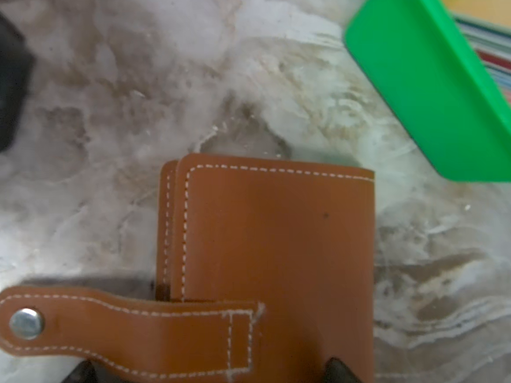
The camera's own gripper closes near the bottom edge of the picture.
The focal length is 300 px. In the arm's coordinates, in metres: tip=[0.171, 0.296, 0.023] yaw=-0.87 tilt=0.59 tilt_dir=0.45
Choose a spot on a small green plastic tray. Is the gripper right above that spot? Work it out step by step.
Small green plastic tray: pixel (413, 54)
Spot straight below the gripper: (213, 377)
Error right in the picture ≈ 0.065 m
Error up in the picture ≈ 0.100 m
Picture right, in the arm's axes = (cos(yaw), sin(yaw)) = (cos(-0.87), sin(-0.87)) = (0.645, -0.764)
Picture up, in the arm's axes = (-sin(yaw), cos(yaw)) = (0.764, 0.645)
Move = error right × picture right + error up × picture up = 0.065 × (0.645, -0.764) + 0.100 × (0.764, 0.645) = (0.118, 0.015) m
New position = tip + move = (0.171, 0.296) + (0.118, 0.015) = (0.289, 0.311) m
Distance to move = √(0.118² + 0.015²) = 0.119 m
Lined up (within 0.02 m)? 0.119 ≥ 0.02, so no
